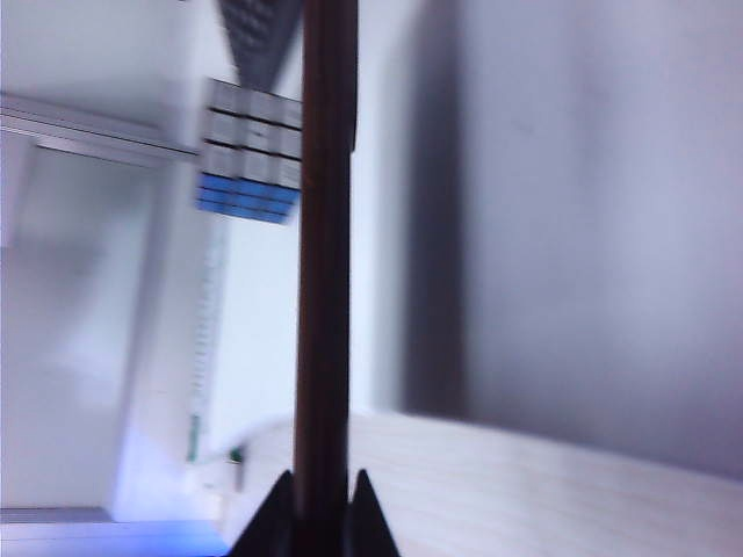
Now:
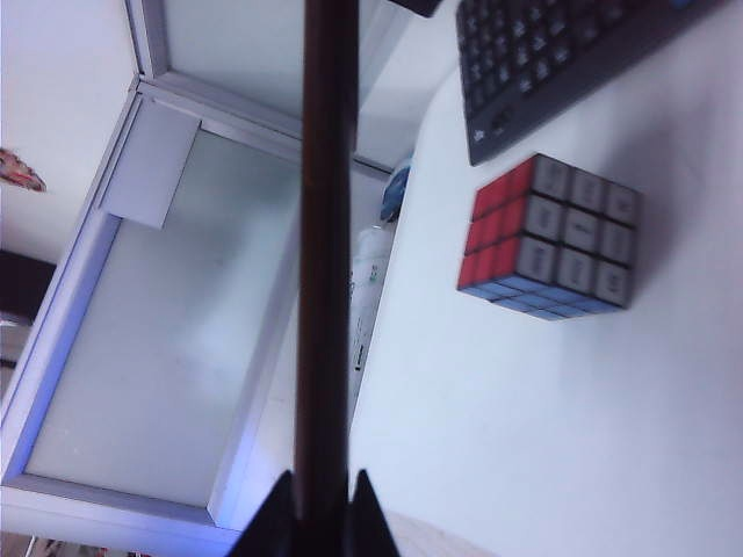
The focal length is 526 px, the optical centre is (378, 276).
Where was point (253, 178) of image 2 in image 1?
[103, 187]
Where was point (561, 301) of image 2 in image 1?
[262, 196]
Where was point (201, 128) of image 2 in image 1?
[38, 145]
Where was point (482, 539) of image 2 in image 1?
[262, 413]
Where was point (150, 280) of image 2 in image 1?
[9, 300]
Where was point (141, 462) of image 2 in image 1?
[28, 476]
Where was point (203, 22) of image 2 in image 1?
[14, 42]
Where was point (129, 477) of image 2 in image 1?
[18, 492]
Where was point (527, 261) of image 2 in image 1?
[213, 163]
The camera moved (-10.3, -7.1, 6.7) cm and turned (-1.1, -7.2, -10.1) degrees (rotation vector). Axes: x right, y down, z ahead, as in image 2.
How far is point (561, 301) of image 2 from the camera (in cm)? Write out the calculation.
Same point in image 1: (262, 196)
Lens distortion: small
Corrected for the turn = (262, 196) rotated by (1.1, 7.2, 10.1) degrees = (346, 174)
Disparity in x = 346 - 561 = -215 px
Pixels from centre = 346 - 378 = -32 px
Depth = (focal length × move right - pixels from centre × move ahead) / disparity = (526 × (-10.3) - (-32) × 6.7) / (-215) = (-5417.8 - (-214.4)) / (-215) = -5203.4 / (-215) = 24.2 cm
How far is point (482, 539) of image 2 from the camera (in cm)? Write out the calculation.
Same point in image 1: (262, 413)
Lens distortion: small
Corrected for the turn = (262, 413) rotated by (1.1, 7.2, 10.1) degrees = (309, 383)
Disparity in x = 309 - 482 = -173 px
Pixels from centre = 309 - 378 = -69 px
Depth = (focal length × move right - pixels from centre × move ahead) / disparity = (526 × (-10.3) - (-69) × 6.7) / (-173) = (-5417.8 - (-462.3)) / (-173) = -4955.5 / (-173) = 28.6 cm
